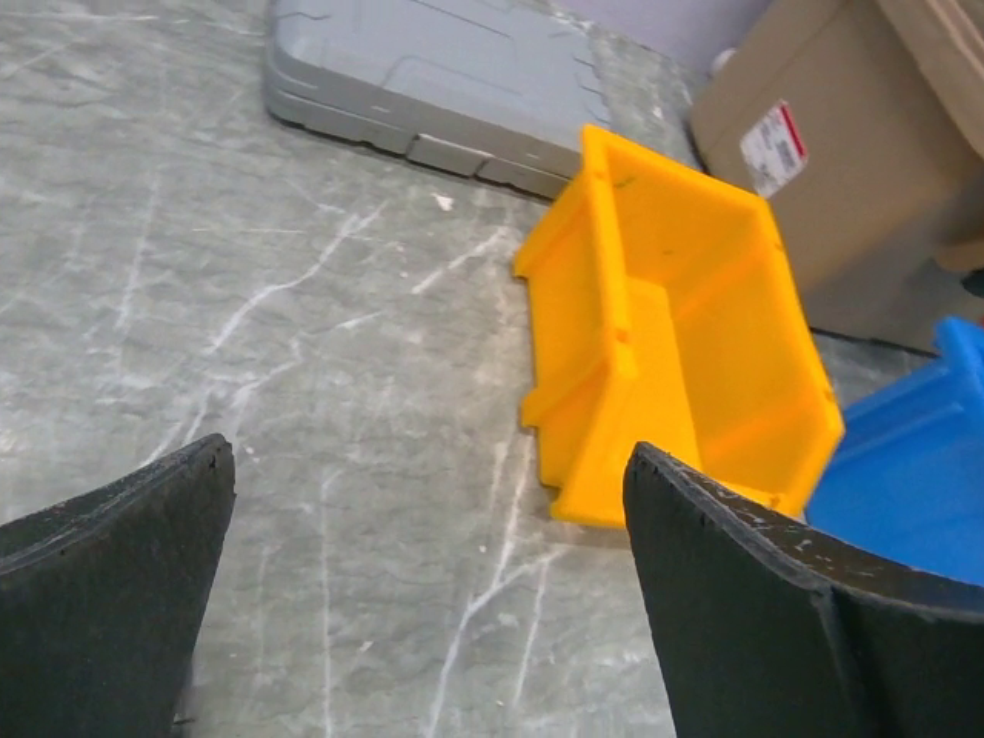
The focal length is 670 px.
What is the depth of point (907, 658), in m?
0.06
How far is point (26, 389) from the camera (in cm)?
22.8
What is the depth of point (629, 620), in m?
0.29
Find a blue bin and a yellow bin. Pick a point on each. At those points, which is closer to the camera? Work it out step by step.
Blue bin: pixel (961, 491), depth ≈ 29.1 cm
Yellow bin: pixel (675, 357), depth ≈ 38.2 cm
Comparison: 29.1 < 38.2
Answer: blue bin
